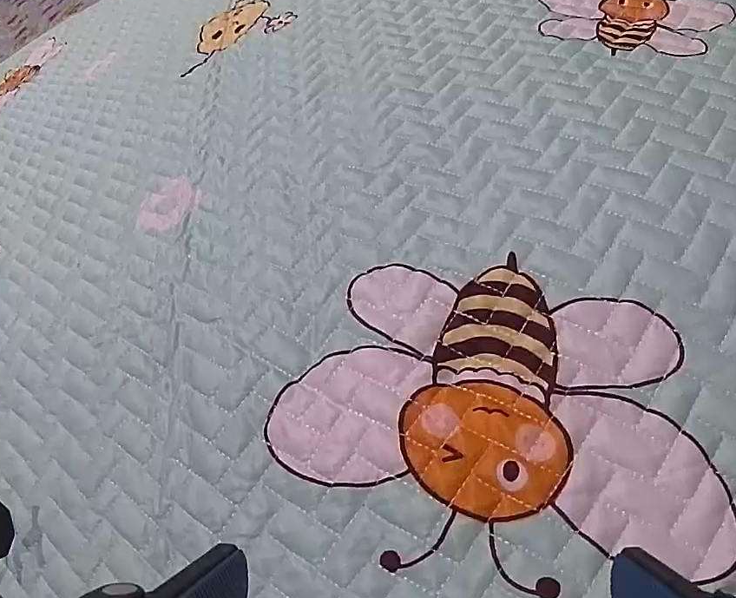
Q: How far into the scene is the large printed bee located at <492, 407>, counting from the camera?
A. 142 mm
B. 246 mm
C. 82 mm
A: B
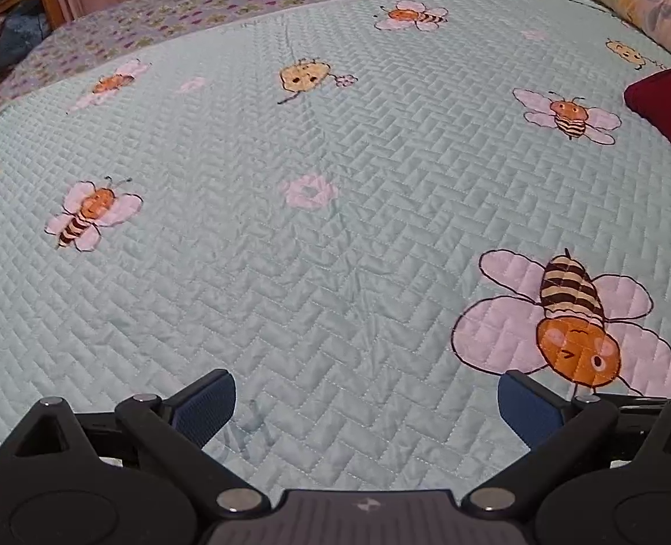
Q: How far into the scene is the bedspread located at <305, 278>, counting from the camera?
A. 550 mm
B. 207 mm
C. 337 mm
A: C
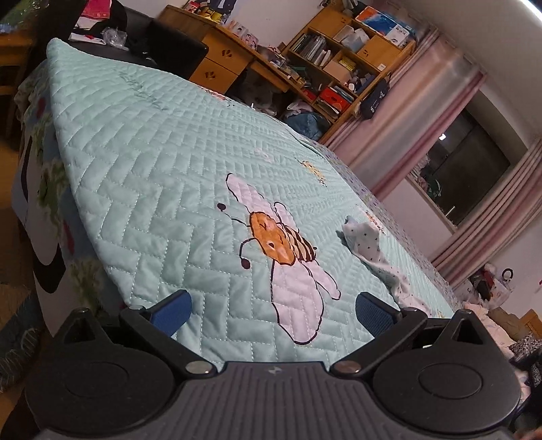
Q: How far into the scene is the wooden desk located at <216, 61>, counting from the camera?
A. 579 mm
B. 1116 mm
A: B
